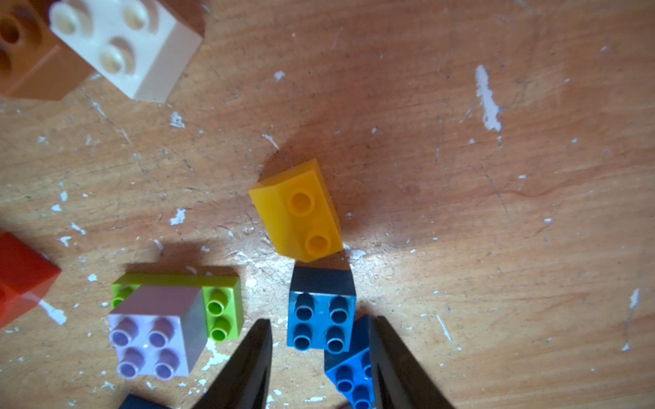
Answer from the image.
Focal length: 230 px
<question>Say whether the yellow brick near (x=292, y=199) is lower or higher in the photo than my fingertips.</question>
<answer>higher</answer>
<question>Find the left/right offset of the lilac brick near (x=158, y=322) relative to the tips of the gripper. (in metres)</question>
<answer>left: 0.072 metres</answer>
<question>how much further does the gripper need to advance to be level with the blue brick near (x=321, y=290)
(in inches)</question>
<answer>about 0.6 inches</answer>
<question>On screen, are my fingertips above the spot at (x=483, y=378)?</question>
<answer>yes</answer>
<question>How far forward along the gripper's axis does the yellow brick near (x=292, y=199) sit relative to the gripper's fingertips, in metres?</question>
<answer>about 0.011 metres</answer>
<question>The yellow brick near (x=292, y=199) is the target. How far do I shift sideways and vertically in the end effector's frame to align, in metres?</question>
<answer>left: 0.011 metres; up: 0.051 metres</answer>
